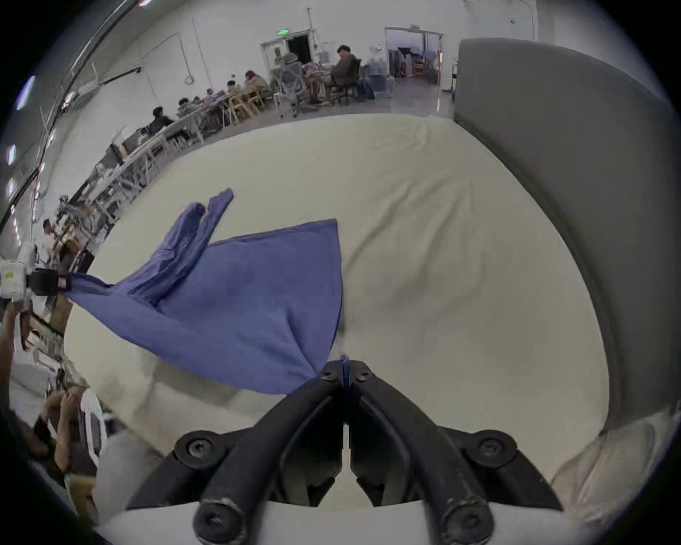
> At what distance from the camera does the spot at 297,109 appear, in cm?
Depth: 292.0 cm.
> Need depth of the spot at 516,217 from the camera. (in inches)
Around 15.3 in.
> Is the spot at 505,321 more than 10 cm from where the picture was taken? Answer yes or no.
Yes
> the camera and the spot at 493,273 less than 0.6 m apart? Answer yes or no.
Yes
